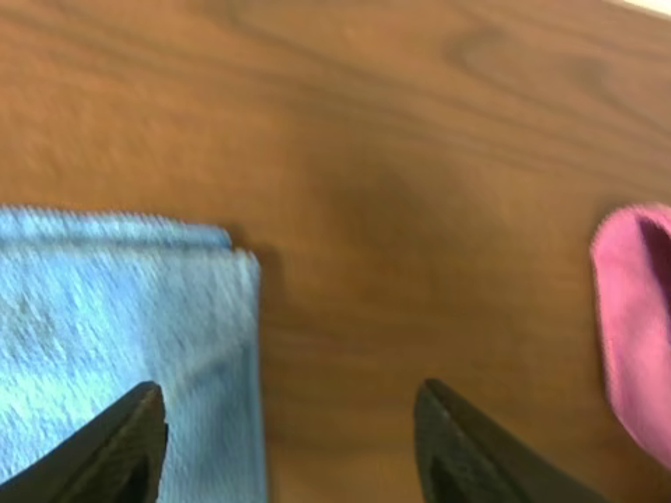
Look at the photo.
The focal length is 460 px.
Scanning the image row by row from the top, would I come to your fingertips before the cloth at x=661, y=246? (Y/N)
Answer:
N.
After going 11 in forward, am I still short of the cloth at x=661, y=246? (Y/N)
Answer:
N
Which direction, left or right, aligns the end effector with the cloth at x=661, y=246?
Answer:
Easy: right.
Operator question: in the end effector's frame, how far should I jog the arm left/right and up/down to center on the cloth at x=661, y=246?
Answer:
It's 7.4 in to the right and 0.8 in down in the gripper's frame.
